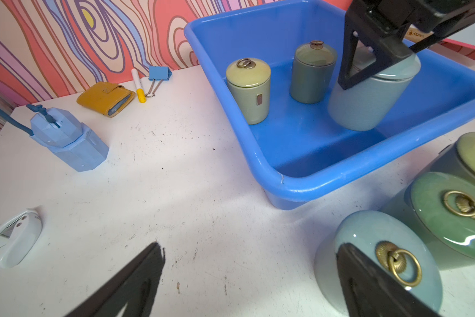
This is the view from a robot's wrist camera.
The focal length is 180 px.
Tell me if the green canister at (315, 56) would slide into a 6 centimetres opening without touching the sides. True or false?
False.
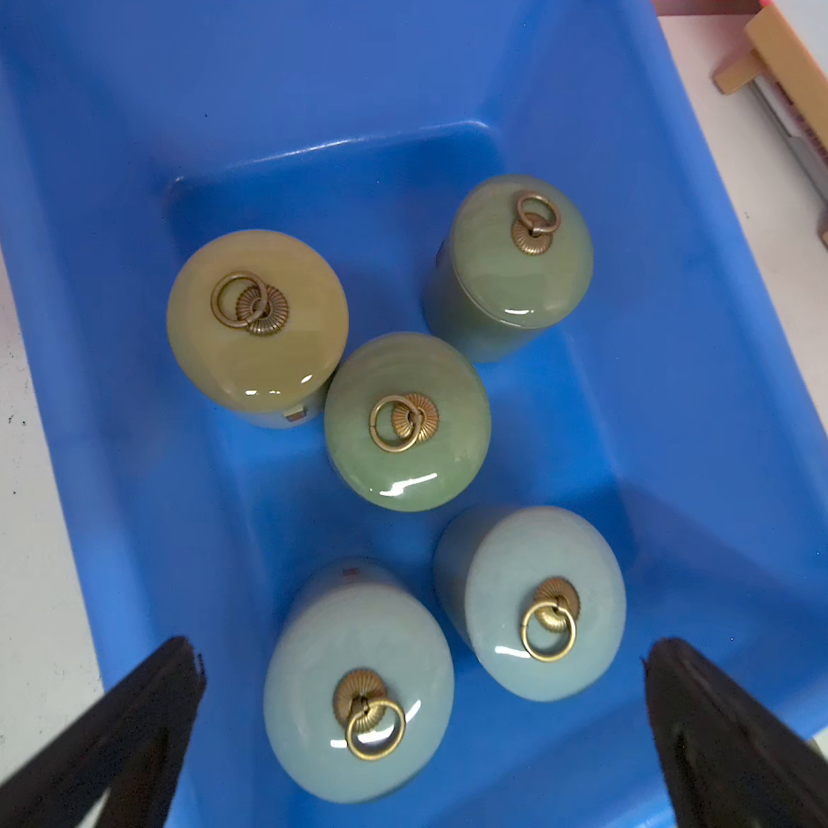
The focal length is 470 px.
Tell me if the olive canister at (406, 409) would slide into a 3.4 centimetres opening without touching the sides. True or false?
False.
